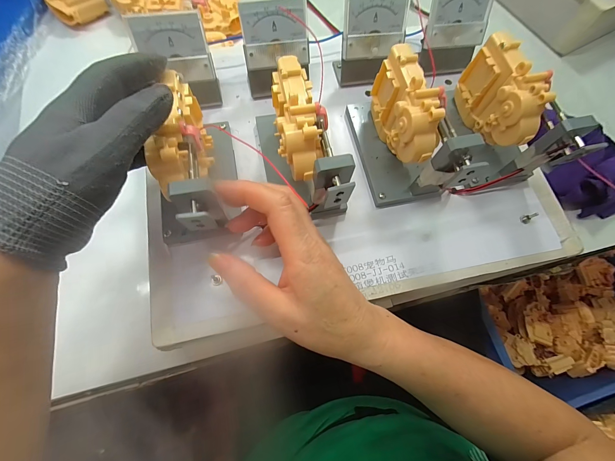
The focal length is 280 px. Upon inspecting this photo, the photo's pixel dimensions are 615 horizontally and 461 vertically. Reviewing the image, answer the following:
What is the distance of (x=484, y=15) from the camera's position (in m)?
0.296

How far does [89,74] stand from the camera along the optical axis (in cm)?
17.1

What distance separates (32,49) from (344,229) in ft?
1.682

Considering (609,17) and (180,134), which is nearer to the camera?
(180,134)

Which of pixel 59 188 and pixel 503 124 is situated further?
pixel 503 124

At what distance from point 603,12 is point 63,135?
64.0 cm

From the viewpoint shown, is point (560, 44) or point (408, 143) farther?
point (560, 44)

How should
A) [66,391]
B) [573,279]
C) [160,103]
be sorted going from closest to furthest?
[160,103], [66,391], [573,279]

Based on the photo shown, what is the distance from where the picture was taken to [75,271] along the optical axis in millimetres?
294

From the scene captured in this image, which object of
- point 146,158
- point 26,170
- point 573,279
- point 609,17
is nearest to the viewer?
point 26,170

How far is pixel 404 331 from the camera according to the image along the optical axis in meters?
0.213

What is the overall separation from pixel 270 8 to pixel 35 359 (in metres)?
0.327

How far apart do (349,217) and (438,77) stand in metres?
0.220

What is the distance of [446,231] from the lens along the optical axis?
0.270 m

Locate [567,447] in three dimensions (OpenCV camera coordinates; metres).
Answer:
(0.197, 0.165, 0.213)

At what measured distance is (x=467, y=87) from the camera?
28.9cm

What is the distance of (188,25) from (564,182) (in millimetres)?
447

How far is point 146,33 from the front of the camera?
25.0 cm

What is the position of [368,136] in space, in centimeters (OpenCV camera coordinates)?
(6.3, -9.8, 29.4)

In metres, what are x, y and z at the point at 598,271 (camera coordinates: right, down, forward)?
(0.743, 0.104, 0.720)

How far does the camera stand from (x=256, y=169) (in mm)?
287

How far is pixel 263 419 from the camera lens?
0.694 metres

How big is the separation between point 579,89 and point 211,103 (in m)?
0.533
